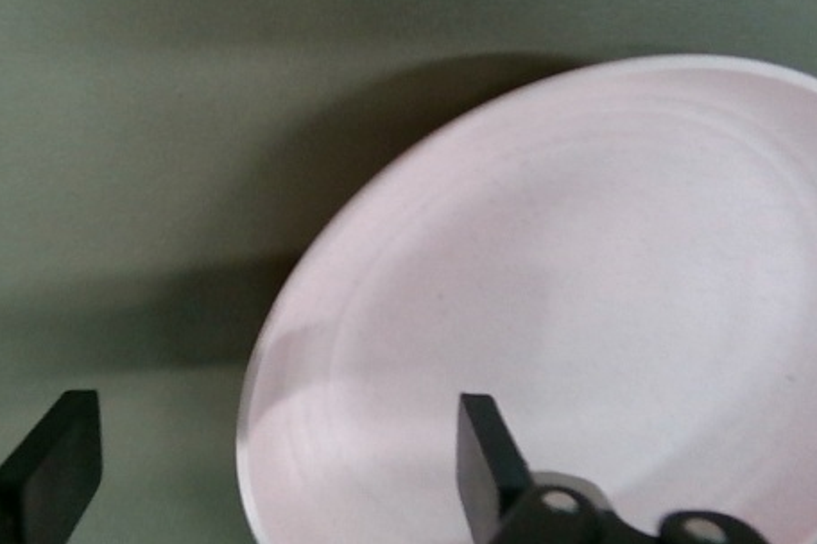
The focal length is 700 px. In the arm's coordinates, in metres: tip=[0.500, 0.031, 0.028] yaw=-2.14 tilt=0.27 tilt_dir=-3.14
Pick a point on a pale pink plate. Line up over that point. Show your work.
Pale pink plate: at (583, 314)
Spot straight below the gripper: (273, 415)
Error right in the picture ≈ 0.089 m
Error up in the picture ≈ 0.011 m
Picture right, in the arm's axes = (cos(yaw), sin(yaw)) = (cos(-2.14), sin(-2.14)) = (-0.539, -0.842)
Picture up, in the arm's axes = (-sin(yaw), cos(yaw)) = (0.842, -0.539)
Move = error right * picture right + error up * picture up = 0.089 * (-0.539, -0.842) + 0.011 * (0.842, -0.539) = (-0.039, -0.081) m
New position = tip + move = (0.500, 0.031) + (-0.039, -0.081) = (0.461, -0.050) m
Distance to move = sqrt((-0.039)^2 + (-0.081)^2) = 0.090 m
Lined up before the move (within 0.02 m)? 0.090 >= 0.02, so no
